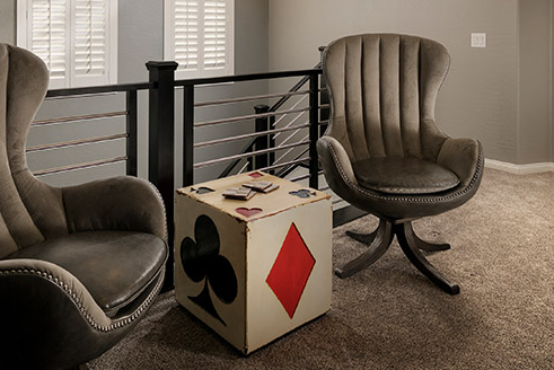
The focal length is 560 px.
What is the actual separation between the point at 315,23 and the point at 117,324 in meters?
5.60

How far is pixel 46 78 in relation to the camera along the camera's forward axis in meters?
1.80

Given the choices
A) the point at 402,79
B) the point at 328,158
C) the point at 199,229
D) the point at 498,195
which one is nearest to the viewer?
the point at 199,229

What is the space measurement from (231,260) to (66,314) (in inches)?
33.2

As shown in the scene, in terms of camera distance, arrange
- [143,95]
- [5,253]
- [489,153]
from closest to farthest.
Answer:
[5,253], [489,153], [143,95]

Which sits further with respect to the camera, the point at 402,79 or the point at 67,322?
the point at 402,79

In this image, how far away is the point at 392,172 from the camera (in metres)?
2.71

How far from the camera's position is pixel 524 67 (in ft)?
15.9

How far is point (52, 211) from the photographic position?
1.83m

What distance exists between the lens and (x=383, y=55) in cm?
317

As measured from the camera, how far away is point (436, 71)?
3.10m

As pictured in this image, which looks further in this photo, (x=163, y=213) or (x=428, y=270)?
(x=428, y=270)

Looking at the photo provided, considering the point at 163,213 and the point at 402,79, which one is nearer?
the point at 163,213

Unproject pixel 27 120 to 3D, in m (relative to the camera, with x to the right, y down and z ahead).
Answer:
(-0.83, -0.21, 1.79)

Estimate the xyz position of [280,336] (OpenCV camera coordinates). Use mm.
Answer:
(7, 563, 2180)

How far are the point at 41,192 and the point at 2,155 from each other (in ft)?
0.56

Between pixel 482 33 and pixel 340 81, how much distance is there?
255 centimetres

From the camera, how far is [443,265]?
9.71ft

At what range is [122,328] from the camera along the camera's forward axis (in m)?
1.41

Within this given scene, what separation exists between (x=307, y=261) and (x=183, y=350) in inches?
22.5

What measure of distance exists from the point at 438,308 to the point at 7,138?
6.03ft

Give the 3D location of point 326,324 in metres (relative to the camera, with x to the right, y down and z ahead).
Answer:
(0.19, 0.55, 2.32)

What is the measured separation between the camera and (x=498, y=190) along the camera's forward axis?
175 inches
